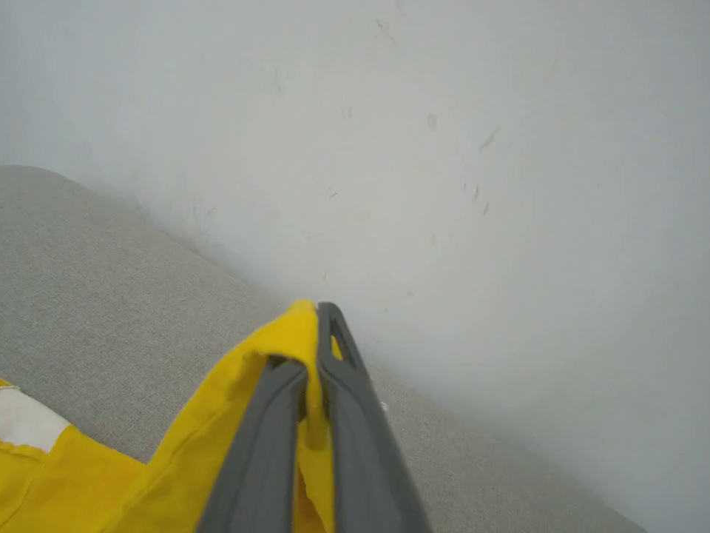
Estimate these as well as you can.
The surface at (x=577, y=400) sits 50 cm from the camera.
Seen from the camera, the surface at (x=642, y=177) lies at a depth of 36 cm.
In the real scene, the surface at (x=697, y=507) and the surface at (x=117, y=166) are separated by 106 cm, point to point.
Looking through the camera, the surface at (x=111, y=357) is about 32 cm away.
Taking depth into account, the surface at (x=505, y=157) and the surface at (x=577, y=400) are 33 cm apart.
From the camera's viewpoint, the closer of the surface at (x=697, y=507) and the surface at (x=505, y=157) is the surface at (x=505, y=157).
